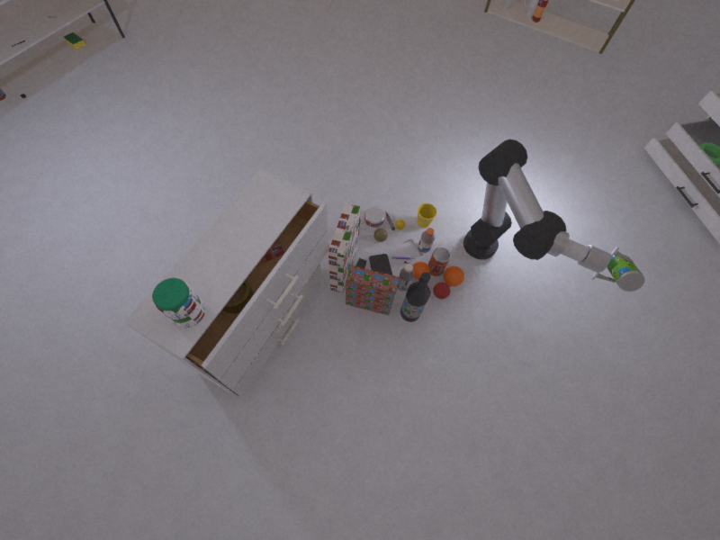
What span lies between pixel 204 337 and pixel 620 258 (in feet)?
3.963

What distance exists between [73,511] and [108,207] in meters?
1.096

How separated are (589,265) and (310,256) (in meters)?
0.821

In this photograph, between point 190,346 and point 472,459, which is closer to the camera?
point 190,346

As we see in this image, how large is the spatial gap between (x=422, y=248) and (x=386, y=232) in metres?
0.158

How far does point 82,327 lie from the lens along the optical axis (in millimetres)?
1367

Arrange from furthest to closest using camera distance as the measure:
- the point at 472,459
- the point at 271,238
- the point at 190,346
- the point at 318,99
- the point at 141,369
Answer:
the point at 318,99 → the point at 141,369 → the point at 472,459 → the point at 271,238 → the point at 190,346

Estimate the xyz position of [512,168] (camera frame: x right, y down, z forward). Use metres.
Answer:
(0.470, -0.312, 1.192)

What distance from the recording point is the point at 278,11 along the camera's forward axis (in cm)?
229.5

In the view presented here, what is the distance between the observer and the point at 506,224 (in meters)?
1.438

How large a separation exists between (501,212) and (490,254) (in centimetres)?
22.1

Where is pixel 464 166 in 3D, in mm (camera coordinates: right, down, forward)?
(486, -482, 1794)

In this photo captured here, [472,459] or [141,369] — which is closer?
[472,459]

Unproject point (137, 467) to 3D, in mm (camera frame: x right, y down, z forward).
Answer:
(-677, 600, 1175)

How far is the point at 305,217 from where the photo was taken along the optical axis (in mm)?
1146

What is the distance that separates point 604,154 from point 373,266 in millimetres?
1300

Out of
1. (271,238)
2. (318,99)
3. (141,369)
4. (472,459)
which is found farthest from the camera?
(318,99)

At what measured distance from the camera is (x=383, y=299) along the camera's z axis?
1.320 meters

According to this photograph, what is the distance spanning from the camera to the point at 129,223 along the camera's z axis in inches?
61.91

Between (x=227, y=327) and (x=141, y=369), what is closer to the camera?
(x=227, y=327)

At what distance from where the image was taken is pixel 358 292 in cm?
132.7

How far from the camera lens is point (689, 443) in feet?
4.182

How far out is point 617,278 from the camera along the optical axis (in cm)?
111.4
